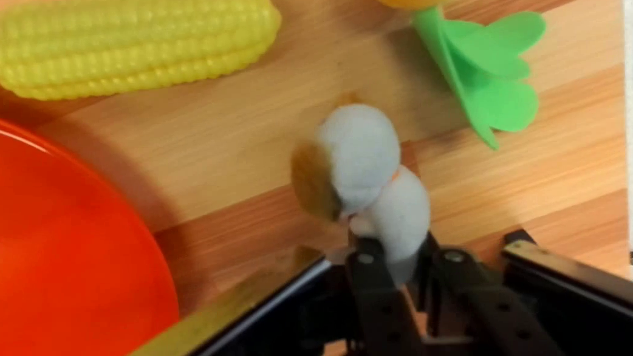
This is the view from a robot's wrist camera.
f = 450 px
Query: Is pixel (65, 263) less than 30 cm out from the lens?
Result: yes
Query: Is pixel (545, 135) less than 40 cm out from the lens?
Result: yes
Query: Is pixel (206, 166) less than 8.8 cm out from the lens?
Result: no
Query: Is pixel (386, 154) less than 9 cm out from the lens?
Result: no
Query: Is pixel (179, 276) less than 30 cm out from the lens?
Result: yes
